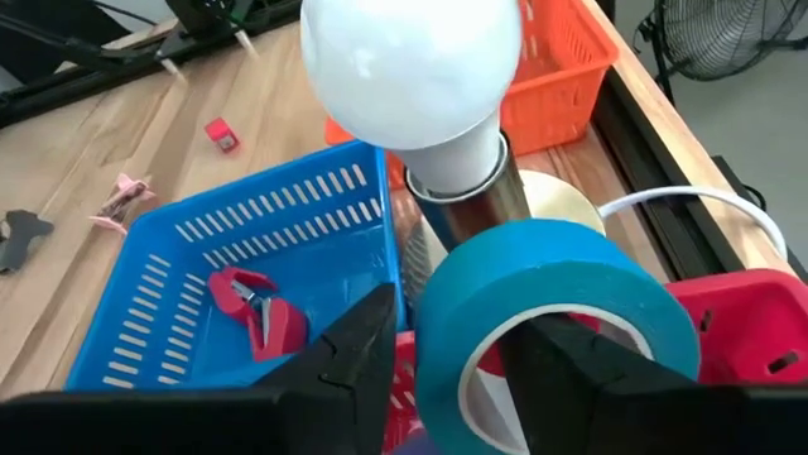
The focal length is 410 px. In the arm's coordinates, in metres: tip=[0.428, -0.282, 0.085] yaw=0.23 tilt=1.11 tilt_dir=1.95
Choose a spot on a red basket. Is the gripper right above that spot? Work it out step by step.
Red basket: pixel (745, 335)
Going straight down, the gripper lands at: (451, 297)
Offset right in the picture ≈ 0.085 m
Offset up in the picture ≈ 0.002 m
Picture right, in the arm's axes = (cos(yaw), sin(yaw)) = (cos(0.23), sin(0.23)) = (0.974, 0.228)
Picture up, in the arm's axes = (-sin(yaw), cos(yaw)) = (-0.228, 0.974)
Move = offset right · picture right + offset up · picture up = 0.085 · (0.974, 0.228) + 0.002 · (-0.228, 0.974) = (0.082, 0.021) m
Target = tip + move = (0.428, -0.282) + (0.082, 0.021) = (0.510, -0.261) m
Distance to move = √(0.082² + 0.021²) = 0.085 m
Lined up (within 0.02 m)? 0.085 ≥ 0.02, so no
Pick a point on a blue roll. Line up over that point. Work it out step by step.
Blue roll: pixel (554, 305)
Going straight down, the gripper lands at: (451, 297)
Offset right in the picture ≈ 0.024 m
Offset up in the picture ≈ -0.016 m
Picture right, in the arm's axes = (cos(yaw), sin(yaw)) = (cos(0.23), sin(0.23)) = (0.974, 0.228)
Picture up, in the arm's axes = (-sin(yaw), cos(yaw)) = (-0.228, 0.974)
Move = offset right · picture right + offset up · picture up = 0.024 · (0.974, 0.228) + (-0.016) · (-0.228, 0.974) = (0.027, -0.010) m
Target = tip + move = (0.428, -0.282) + (0.027, -0.010) = (0.455, -0.292) m
Distance to move = √(0.027² + (-0.010)²) = 0.029 m
Lined up before the move (within 0.02 m)? 0.029 ≥ 0.02, so no
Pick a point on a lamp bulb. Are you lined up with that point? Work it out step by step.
Lamp bulb: pixel (410, 63)
Going straight down, the gripper lands at: (451, 297)
Offset right in the picture ≈ 0.003 m
Offset up in the picture ≈ 0.032 m
Picture right, in the arm's axes = (cos(yaw), sin(yaw)) = (cos(0.23), sin(0.23)) = (0.974, 0.228)
Picture up, in the arm's axes = (-sin(yaw), cos(yaw)) = (-0.228, 0.974)
Move = offset right · picture right + offset up · picture up = 0.003 · (0.974, 0.228) + 0.032 · (-0.228, 0.974) = (-0.004, 0.032) m
Target = tip + move = (0.428, -0.282) + (-0.004, 0.032) = (0.424, -0.250) m
Distance to move = √((-0.004)² + 0.032²) = 0.032 m
Lined up (within 0.02 m)? 0.032 ≥ 0.02, so no
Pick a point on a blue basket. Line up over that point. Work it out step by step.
Blue basket: pixel (190, 303)
Going straight down, the gripper lands at: (451, 297)
Offset right in the picture ≈ -0.169 m
Offset up in the picture ≈ 0.067 m
Picture right, in the arm's axes = (cos(yaw), sin(yaw)) = (cos(0.23), sin(0.23)) = (0.974, 0.228)
Picture up, in the arm's axes = (-sin(yaw), cos(yaw)) = (-0.228, 0.974)
Move = offset right · picture right + offset up · picture up = -0.169 · (0.974, 0.228) + 0.067 · (-0.228, 0.974) = (-0.180, 0.027) m
Target = tip + move = (0.428, -0.282) + (-0.180, 0.027) = (0.248, -0.255) m
Distance to move = √((-0.180)² + 0.027²) = 0.182 m
Lined up before the move (within 0.02 m)? 0.182 ≥ 0.02, so no
